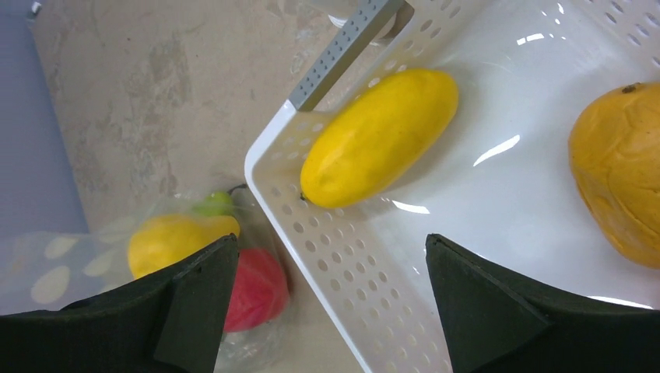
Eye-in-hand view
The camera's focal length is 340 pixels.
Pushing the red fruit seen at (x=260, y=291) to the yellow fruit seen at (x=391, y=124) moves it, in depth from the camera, closer
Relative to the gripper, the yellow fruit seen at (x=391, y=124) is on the right.
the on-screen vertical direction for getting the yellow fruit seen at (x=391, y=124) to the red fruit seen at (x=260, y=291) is down
